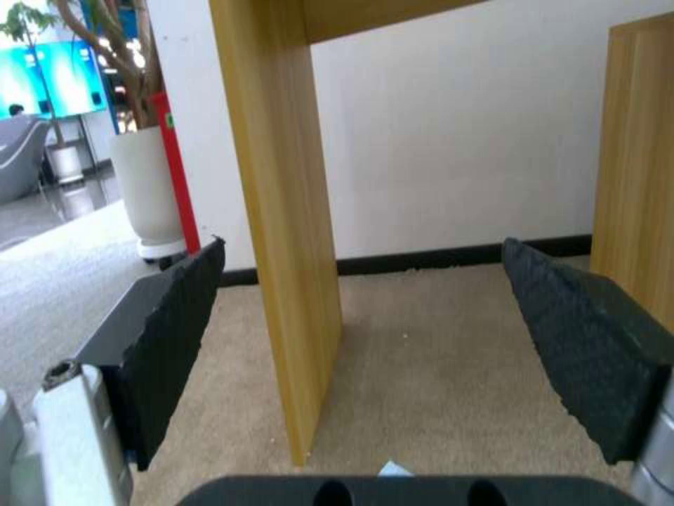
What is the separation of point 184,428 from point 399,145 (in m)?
0.846

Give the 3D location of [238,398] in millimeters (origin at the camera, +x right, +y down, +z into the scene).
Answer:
(-245, 267, 833)

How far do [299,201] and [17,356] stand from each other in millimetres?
1232

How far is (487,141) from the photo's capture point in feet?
3.420

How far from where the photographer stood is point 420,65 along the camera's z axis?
1.016 m

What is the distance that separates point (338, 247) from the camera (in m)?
1.234

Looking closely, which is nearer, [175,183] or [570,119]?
[570,119]

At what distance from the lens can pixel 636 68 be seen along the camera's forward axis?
697 millimetres

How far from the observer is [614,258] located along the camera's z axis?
0.808 meters

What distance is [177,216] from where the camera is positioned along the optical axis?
62.39 inches

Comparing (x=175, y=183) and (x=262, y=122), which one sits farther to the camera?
(x=175, y=183)

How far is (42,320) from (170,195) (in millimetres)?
635

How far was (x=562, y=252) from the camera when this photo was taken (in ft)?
3.529

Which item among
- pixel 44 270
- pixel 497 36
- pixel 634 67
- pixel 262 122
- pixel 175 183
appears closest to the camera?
pixel 262 122

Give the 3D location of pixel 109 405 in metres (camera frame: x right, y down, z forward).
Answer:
(-0.051, 0.025, 0.075)

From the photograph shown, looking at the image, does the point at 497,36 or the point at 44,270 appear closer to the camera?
the point at 497,36

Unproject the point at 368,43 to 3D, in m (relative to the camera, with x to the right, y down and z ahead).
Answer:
(0.091, -0.471, 1.024)

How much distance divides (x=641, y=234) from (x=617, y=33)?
337 mm

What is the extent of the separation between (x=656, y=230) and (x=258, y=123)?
0.769 metres

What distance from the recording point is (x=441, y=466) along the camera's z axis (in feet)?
1.960

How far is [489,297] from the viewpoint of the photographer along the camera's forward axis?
39.37 inches

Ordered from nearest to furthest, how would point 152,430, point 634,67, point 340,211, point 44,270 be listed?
point 152,430
point 634,67
point 340,211
point 44,270

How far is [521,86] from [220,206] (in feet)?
3.420
